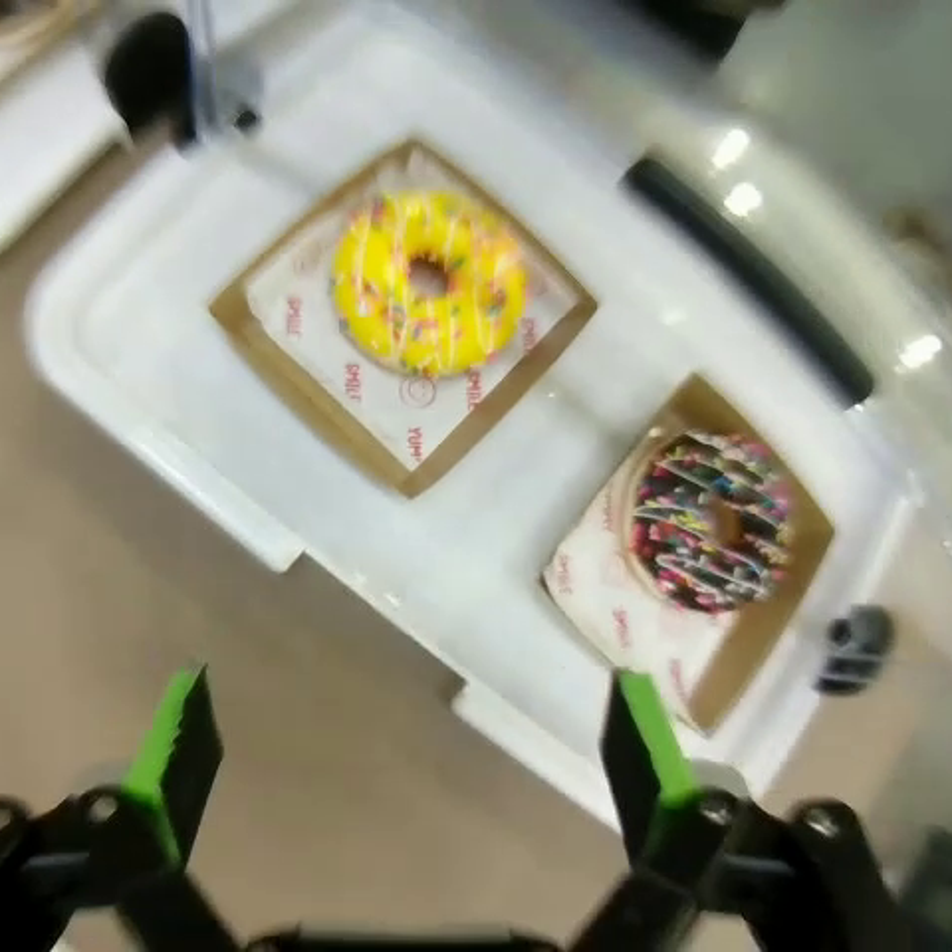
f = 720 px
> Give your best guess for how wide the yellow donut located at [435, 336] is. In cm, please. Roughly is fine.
9 centimetres
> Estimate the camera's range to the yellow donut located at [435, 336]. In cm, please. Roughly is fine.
32 centimetres
